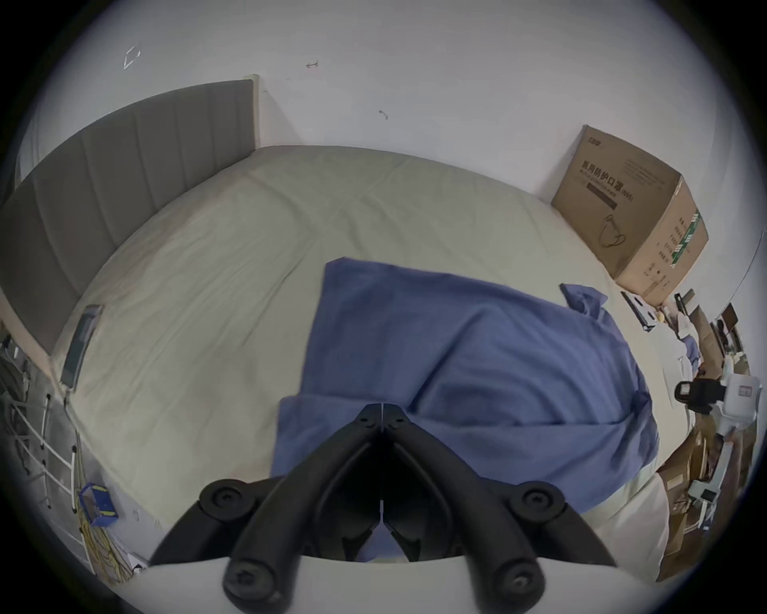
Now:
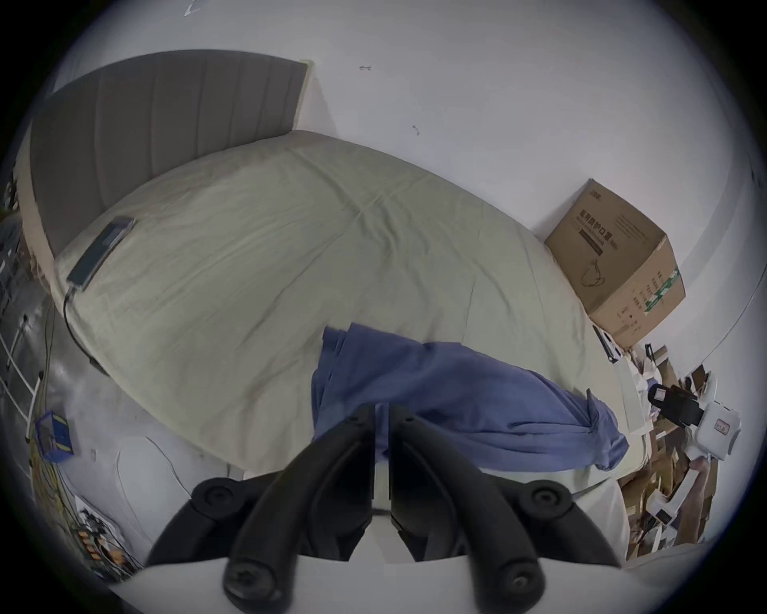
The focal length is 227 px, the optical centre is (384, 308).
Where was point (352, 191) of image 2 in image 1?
[313, 205]
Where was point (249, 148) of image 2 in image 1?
[206, 185]
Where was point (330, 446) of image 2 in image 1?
on the gripper
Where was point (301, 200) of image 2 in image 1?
[252, 235]
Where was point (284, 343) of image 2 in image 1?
[236, 433]
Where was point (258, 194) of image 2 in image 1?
[208, 242]
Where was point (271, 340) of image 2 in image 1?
[224, 431]
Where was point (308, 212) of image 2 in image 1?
[259, 249]
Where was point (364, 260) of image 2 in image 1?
[323, 297]
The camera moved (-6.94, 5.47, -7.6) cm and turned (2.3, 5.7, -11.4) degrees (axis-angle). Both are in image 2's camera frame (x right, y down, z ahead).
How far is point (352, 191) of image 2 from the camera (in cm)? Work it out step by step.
Same point in image 1: (313, 205)
Lens distortion: too large to triangulate
Depth ≈ 49.3 cm
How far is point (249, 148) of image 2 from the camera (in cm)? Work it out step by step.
Same point in image 1: (206, 185)
Lens distortion: too large to triangulate
Depth ≈ 52.7 cm
